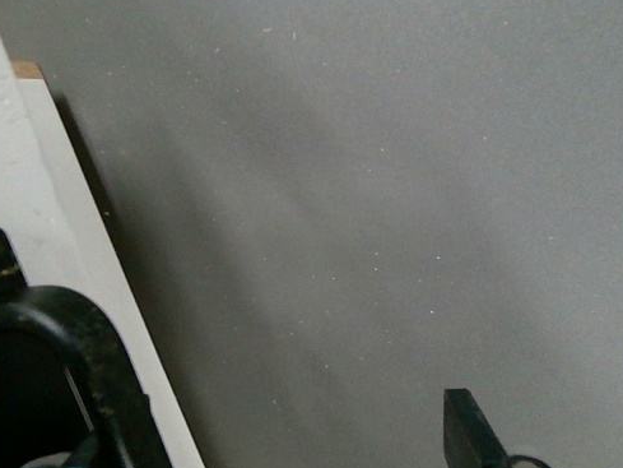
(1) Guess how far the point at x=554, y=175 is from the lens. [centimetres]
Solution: approximately 24.0cm
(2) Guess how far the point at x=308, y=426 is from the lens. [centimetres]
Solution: approximately 31.2cm
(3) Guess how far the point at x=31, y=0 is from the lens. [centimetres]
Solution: approximately 27.0cm
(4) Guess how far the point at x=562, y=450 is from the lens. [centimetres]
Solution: approximately 28.2cm
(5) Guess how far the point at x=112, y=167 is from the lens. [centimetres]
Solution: approximately 28.8cm
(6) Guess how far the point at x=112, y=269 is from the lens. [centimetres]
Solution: approximately 28.5cm
